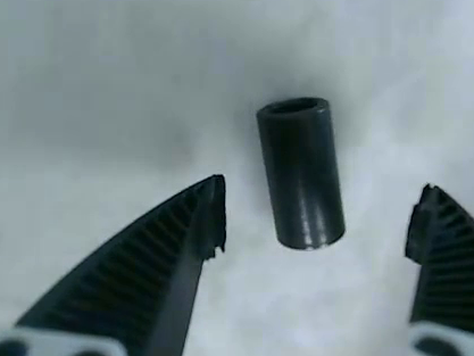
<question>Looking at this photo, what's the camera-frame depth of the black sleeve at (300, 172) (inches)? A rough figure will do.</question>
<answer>5</answer>
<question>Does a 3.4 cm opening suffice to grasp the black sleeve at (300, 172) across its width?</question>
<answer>yes</answer>
